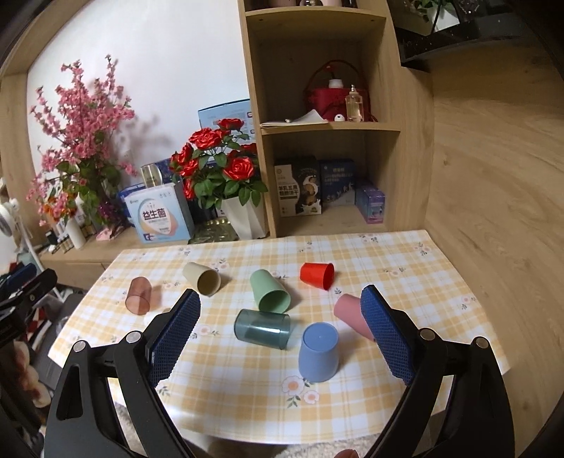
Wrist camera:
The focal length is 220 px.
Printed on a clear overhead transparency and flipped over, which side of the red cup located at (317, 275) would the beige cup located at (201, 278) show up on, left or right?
right
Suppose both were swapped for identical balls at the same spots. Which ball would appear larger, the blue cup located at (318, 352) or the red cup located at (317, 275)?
the blue cup
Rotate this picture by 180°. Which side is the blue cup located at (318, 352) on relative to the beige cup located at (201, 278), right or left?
left
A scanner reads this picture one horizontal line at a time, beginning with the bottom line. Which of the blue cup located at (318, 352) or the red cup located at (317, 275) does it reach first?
the blue cup
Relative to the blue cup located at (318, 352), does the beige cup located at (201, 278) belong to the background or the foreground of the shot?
the background
